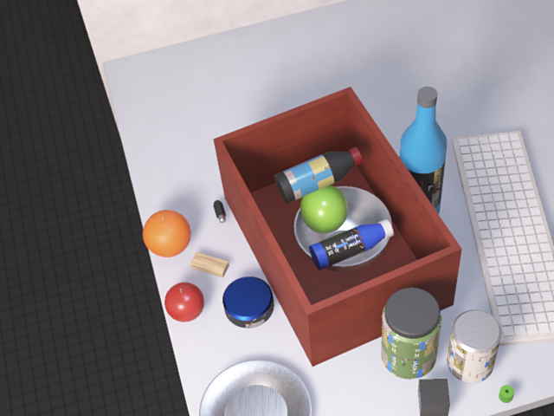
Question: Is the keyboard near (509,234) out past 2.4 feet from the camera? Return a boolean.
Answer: True

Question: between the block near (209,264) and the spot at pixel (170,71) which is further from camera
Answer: spot at pixel (170,71)

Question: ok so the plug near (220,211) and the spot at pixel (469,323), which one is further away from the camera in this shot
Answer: plug near (220,211)

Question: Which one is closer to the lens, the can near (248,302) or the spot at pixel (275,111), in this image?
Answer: can near (248,302)

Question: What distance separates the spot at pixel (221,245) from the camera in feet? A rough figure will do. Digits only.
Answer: 6

